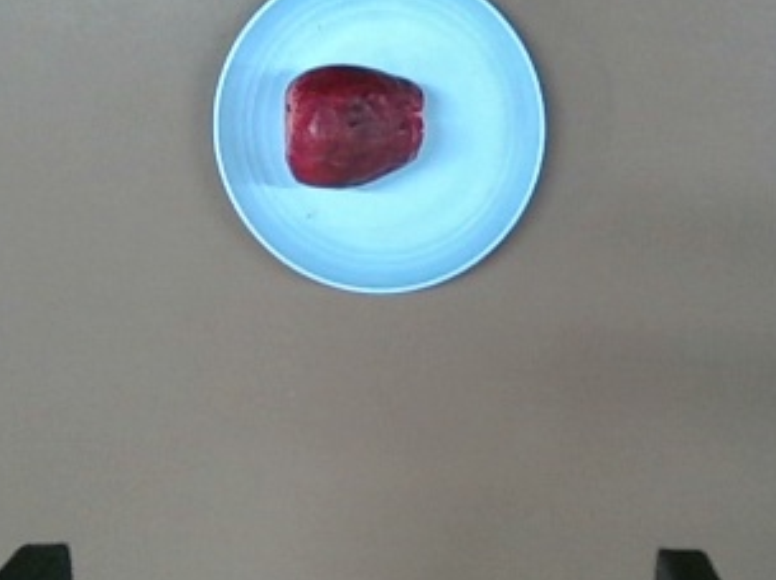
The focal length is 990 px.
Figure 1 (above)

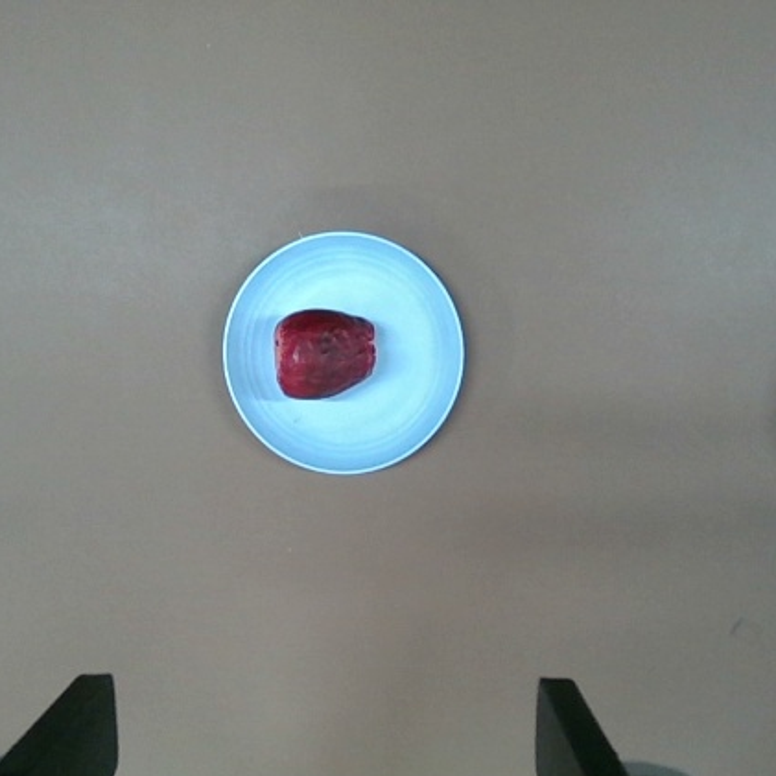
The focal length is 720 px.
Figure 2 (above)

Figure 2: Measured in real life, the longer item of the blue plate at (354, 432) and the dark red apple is the blue plate.
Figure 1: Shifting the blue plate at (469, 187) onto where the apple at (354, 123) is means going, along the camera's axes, 6.6 centimetres left, 3.2 centimetres up and 6.3 centimetres back.
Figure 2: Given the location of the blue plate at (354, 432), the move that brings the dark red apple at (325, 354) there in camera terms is 2.1 centimetres right, 5.7 centimetres down and 7.1 centimetres forward.
